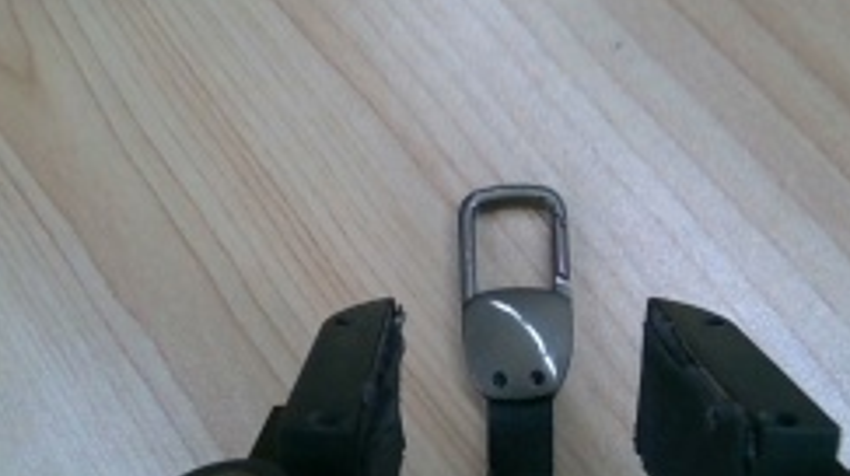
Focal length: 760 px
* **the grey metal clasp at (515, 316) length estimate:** 0.042 m
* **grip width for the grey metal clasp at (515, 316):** 0.020 m
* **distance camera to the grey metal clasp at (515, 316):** 0.140 m
